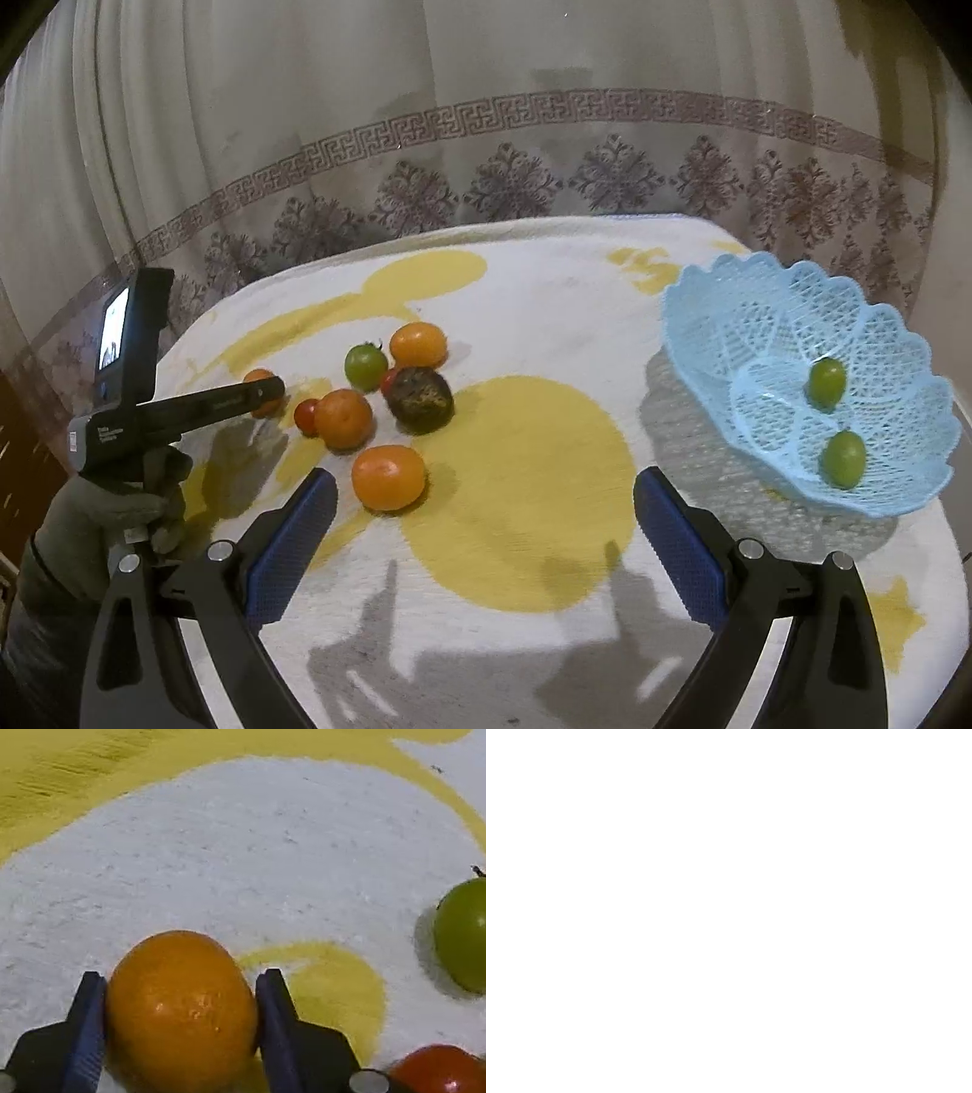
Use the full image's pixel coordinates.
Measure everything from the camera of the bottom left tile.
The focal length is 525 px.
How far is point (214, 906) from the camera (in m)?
0.157
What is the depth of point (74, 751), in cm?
18.4
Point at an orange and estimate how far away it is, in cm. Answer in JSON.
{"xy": [182, 1015], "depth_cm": 10.2}
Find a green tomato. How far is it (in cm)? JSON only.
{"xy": [481, 934], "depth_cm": 13.4}
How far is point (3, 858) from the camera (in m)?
0.153
